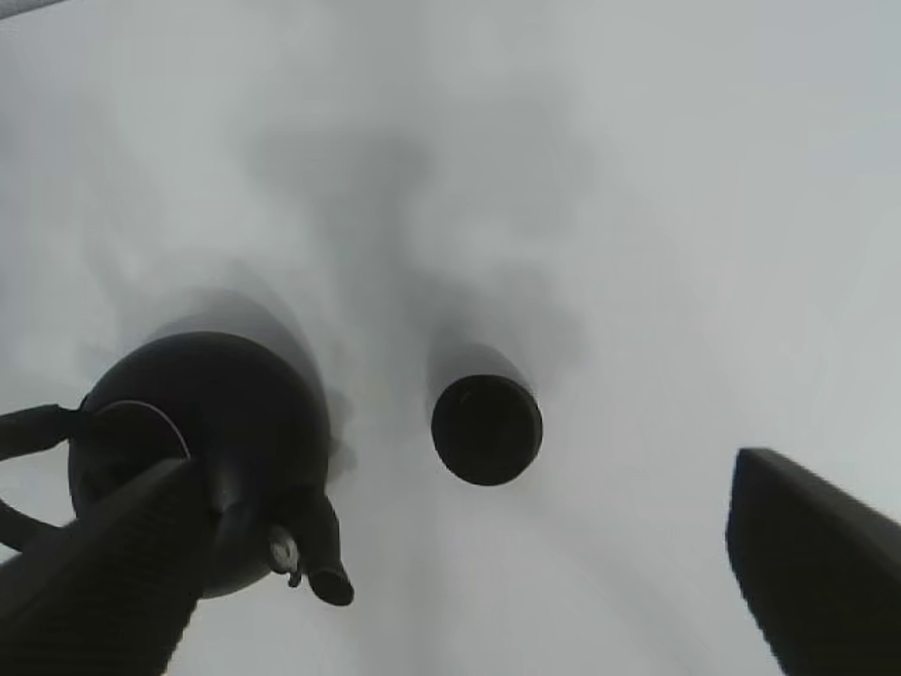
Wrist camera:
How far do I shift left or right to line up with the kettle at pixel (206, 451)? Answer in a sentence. That's 100mm to the left.
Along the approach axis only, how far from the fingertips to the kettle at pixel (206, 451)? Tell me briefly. Approx. 159mm.
